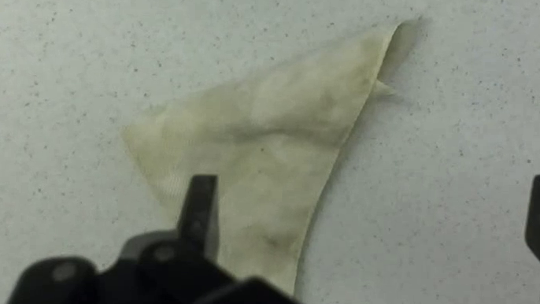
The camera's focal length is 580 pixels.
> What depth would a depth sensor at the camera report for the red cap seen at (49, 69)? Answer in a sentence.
I can't tell, because I don't see any red cap.
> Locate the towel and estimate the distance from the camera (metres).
(273, 142), 0.402 metres
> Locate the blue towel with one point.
There isn't a blue towel in this view.
